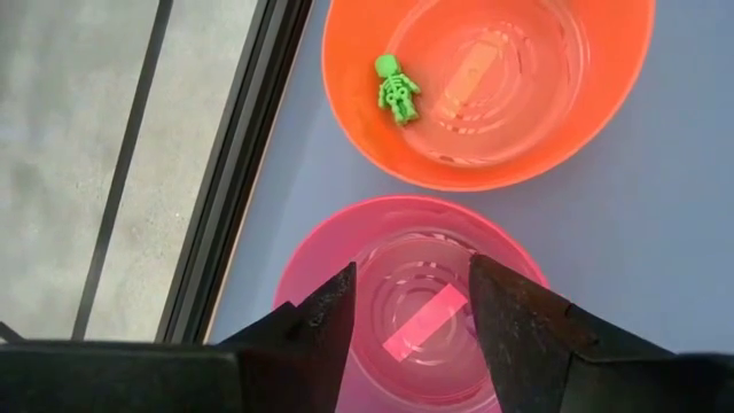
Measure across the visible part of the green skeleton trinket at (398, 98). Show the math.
Physical size ≈ 3.3 cm
Edges: (396, 58), (400, 125)
Size in pixels = √((400 - 396)² + (125 - 58)²) = 67 px
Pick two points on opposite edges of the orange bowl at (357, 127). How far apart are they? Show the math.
Physical size ≈ 10.7 cm
Edges: (328, 95), (626, 95)
Size in pixels = 626 - 328 = 298 px
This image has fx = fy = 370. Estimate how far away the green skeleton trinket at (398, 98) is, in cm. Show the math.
Distance from the camera = focal length · physical size / size in pixels = 370 · 3.3 / 67 = 18.2 cm
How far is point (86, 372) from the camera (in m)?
0.035
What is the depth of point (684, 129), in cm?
14.9
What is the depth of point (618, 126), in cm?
15.7
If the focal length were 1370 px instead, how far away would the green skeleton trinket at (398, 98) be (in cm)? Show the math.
Distance from the camera = focal length · physical size / size in pixels = 1370 · 3.3 / 67 = 67.5 cm
